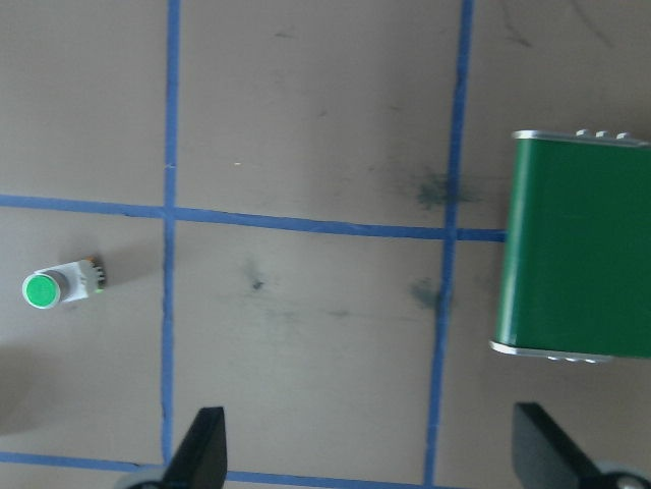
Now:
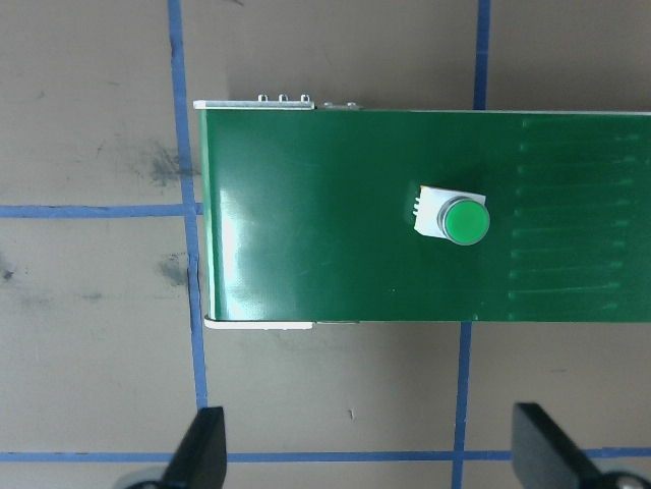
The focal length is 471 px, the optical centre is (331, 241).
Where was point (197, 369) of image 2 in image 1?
[431, 395]
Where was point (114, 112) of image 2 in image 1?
[391, 135]
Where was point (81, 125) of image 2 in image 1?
[358, 146]
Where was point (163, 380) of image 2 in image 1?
[394, 404]
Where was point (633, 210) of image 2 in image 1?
out of view
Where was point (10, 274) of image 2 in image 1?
[260, 284]
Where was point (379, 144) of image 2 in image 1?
out of view
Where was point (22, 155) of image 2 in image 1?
[295, 169]
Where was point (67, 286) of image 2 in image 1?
[315, 301]
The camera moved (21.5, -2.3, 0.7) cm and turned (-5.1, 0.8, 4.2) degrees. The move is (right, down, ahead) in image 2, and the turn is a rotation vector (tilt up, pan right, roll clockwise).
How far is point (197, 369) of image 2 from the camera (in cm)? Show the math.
Same point in image 1: (431, 395)
Lens distortion: small
Corrected for the turn = (431, 395) rotated by (5.1, -0.8, -4.2) degrees = (431, 342)
Parallax in x = 431 − 197 = 234 px
Pixels from centre = 431 − 331 = 100 px
Depth = (focal length × move right − pixels from centre × move ahead) ÷ parallax = (471 × 21.5 − 100 × 0.7) ÷ 234 = (10126.5 − 70) ÷ 234 = 10056.5 ÷ 234 = 43.0 cm
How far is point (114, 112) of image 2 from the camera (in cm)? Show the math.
Same point in image 1: (391, 135)
Lens distortion: small
Corrected for the turn = (391, 135) rotated by (5.1, -0.8, -4.2) degrees = (376, 86)
Parallax in x = 376 − 114 = 262 px
Pixels from centre = 376 − 331 = 45 px
Depth = (focal length × move right − pixels from centre × move ahead) ÷ parallax = (471 × 21.5 − 45 × 0.7) ÷ 262 = (10126.5 − 31.5) ÷ 262 = 10095 ÷ 262 = 38.5 cm
